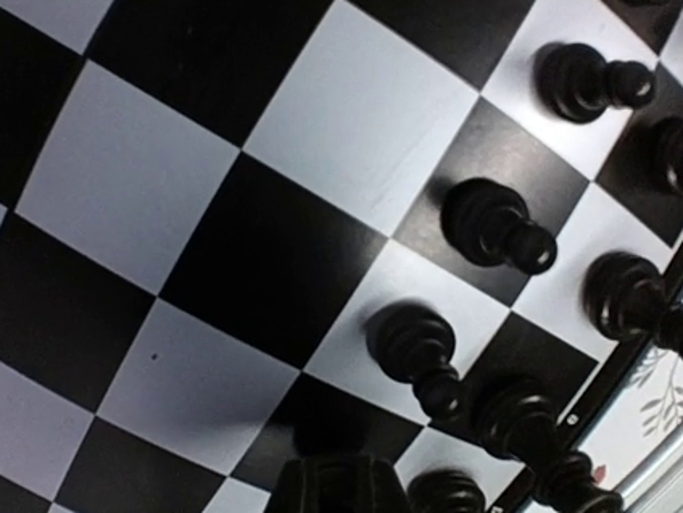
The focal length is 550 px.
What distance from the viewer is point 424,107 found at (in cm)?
9.5

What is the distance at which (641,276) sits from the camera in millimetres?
106

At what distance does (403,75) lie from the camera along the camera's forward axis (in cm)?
9.2

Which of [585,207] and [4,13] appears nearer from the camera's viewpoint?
[4,13]

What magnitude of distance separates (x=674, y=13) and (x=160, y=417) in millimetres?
139

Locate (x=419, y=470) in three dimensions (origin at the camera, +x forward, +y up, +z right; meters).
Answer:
(0.121, -0.050, 0.018)

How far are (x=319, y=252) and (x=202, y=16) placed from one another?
1.83 inches

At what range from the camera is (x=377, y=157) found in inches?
3.79

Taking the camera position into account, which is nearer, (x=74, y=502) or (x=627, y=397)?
(x=74, y=502)

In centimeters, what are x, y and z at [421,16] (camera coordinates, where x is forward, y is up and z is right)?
(9.0, 4.2, 1.4)

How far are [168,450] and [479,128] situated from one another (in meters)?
0.09

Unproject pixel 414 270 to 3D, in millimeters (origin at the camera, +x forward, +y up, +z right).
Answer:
(104, -3, 14)

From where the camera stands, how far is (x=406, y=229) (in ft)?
0.33

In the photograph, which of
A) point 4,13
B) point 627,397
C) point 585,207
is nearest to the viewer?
point 4,13

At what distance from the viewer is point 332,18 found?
87mm

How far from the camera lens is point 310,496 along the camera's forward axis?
0.08 meters

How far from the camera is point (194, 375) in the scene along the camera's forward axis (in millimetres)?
104

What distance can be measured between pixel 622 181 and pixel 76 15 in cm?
11.2

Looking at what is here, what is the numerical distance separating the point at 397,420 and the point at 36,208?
84 millimetres

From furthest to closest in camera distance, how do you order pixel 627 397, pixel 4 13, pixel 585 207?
pixel 627 397 > pixel 585 207 > pixel 4 13

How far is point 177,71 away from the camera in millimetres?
86

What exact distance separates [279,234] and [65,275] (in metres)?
0.04

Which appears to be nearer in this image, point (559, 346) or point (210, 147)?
point (210, 147)
